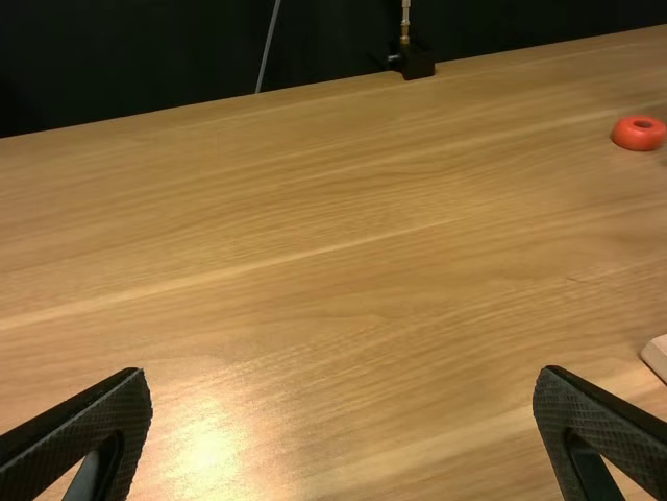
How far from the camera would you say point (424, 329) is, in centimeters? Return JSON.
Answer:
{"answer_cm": 25.7}
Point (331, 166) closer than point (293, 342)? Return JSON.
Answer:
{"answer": false}
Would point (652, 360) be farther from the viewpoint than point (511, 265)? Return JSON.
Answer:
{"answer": false}
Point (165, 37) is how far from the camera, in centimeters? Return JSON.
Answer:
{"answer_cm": 58.1}
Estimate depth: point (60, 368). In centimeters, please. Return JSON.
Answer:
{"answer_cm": 25.5}
